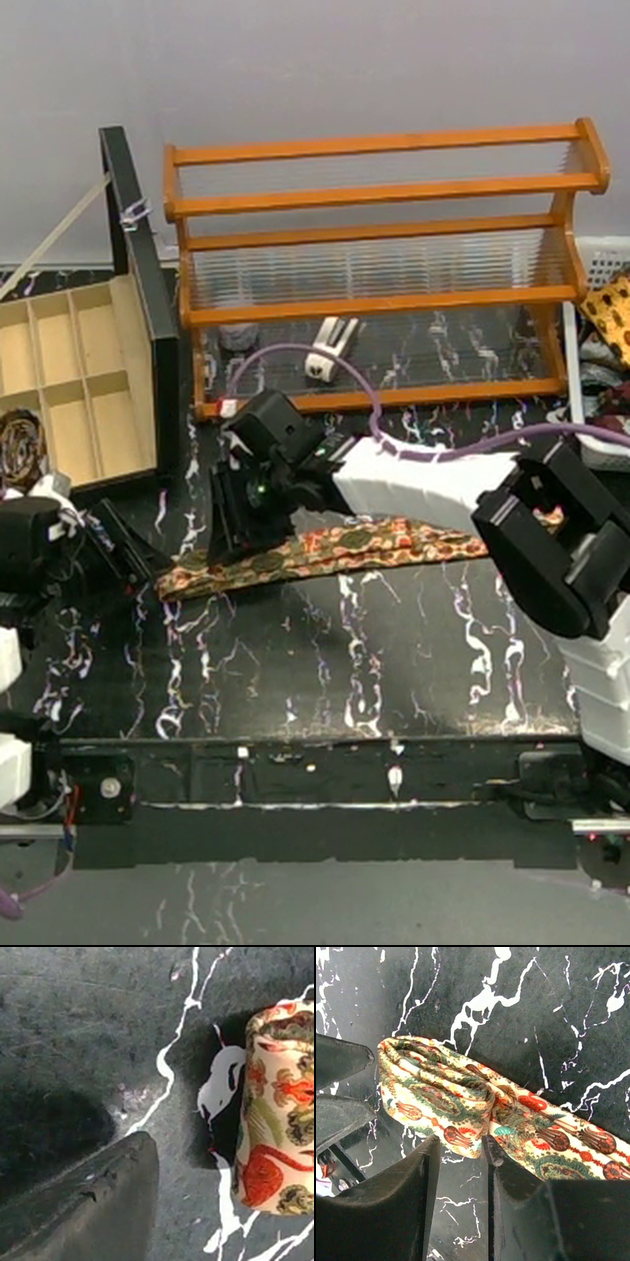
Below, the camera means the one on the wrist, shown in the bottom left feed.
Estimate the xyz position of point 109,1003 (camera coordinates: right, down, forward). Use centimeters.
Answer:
(-1.0, -2.3, 14.9)

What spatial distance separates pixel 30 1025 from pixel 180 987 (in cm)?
3.6

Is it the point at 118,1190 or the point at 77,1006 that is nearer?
the point at 118,1190

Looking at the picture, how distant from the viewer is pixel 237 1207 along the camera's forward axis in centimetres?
18.9

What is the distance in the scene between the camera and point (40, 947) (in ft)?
0.453

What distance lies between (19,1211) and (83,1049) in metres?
0.055

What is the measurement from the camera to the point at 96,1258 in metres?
0.110

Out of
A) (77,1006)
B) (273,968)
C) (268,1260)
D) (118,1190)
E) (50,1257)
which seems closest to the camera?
(50,1257)

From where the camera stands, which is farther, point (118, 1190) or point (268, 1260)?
point (268, 1260)

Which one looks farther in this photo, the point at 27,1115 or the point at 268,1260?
the point at 268,1260

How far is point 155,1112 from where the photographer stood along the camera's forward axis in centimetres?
16.5

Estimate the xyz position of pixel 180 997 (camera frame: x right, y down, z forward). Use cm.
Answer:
(0.6, -2.6, 15.7)

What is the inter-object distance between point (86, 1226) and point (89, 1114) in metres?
0.054

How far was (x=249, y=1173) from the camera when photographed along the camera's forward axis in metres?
0.163

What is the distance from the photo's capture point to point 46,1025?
0.144m

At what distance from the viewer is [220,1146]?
0.178 metres

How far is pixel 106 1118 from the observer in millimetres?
159

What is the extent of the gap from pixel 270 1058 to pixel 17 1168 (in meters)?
0.062

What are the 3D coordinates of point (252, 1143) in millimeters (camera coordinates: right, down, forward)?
(24, 10, 160)

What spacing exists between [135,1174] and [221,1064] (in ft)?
0.161

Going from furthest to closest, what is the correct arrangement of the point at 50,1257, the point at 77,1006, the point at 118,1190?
the point at 77,1006 > the point at 118,1190 > the point at 50,1257

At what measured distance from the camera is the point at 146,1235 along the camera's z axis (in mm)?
144
